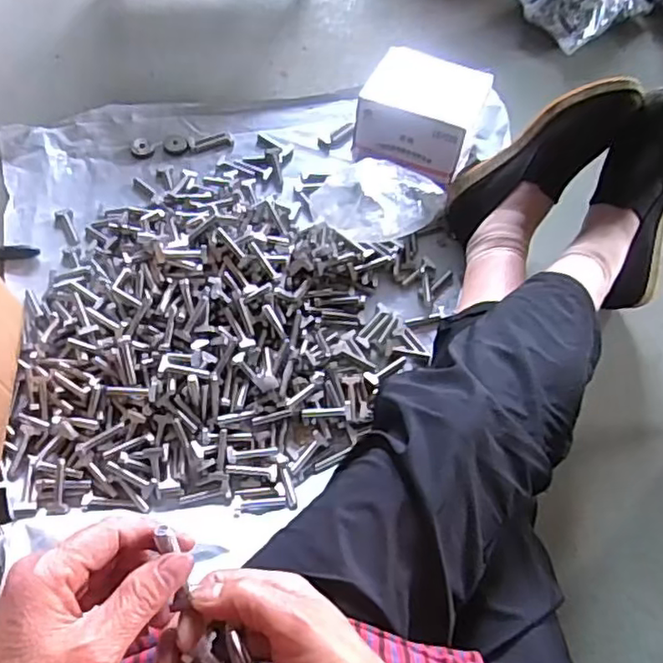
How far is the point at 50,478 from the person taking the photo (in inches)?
25.50

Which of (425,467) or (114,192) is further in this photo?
(114,192)

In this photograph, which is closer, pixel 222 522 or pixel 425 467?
pixel 425 467

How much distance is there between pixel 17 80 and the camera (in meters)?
0.929

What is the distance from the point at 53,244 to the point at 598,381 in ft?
2.275

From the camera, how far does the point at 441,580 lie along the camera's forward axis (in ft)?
1.287

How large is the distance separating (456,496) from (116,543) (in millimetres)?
226

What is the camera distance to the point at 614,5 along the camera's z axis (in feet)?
3.387

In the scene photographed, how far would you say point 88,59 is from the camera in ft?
3.147

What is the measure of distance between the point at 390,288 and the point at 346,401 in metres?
0.174

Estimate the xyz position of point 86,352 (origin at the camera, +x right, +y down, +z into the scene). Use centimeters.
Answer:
(-27.0, 2.4, 68.8)

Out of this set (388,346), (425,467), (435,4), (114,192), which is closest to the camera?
(425,467)

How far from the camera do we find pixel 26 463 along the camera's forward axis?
2.160ft

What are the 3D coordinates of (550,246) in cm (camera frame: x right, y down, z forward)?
(26.2, -10.1, 77.4)

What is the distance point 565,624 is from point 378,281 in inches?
17.27

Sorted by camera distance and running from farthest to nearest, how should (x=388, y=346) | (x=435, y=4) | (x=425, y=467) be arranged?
1. (x=435, y=4)
2. (x=388, y=346)
3. (x=425, y=467)

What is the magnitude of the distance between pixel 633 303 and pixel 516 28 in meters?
0.550

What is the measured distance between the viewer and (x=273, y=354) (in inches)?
28.47

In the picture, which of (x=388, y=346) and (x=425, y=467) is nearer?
(x=425, y=467)

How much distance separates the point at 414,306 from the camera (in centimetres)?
78.9

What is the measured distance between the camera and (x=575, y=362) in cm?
58.2

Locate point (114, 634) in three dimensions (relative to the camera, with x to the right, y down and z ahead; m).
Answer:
(-0.093, 0.130, 0.261)

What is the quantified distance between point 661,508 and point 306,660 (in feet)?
1.873
